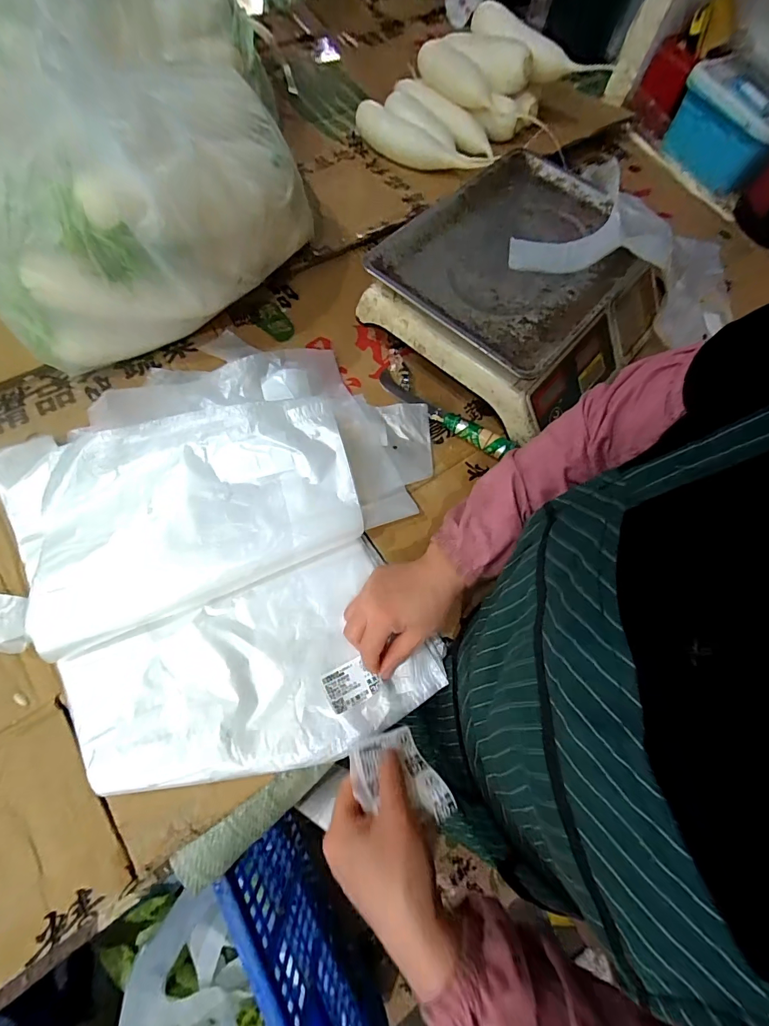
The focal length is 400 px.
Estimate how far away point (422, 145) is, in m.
0.659
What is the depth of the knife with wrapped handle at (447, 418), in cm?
51.4
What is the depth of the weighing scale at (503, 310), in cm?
53.4
